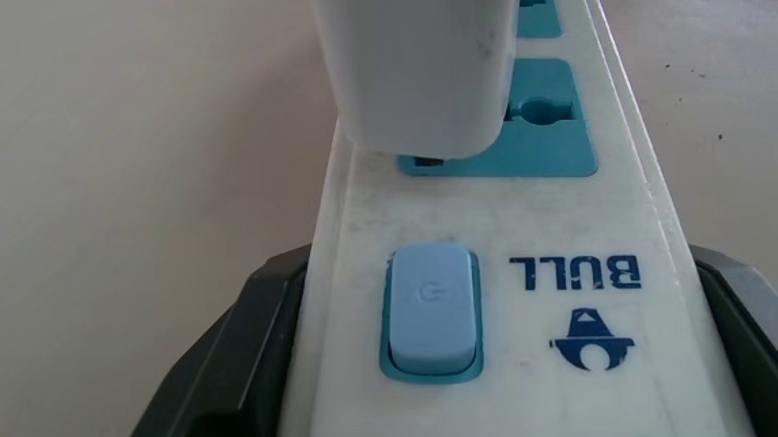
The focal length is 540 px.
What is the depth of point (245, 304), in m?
0.076
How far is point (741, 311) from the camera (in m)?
0.072
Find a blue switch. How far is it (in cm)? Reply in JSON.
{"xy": [430, 296], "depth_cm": 7.1}
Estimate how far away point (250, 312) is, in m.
0.074
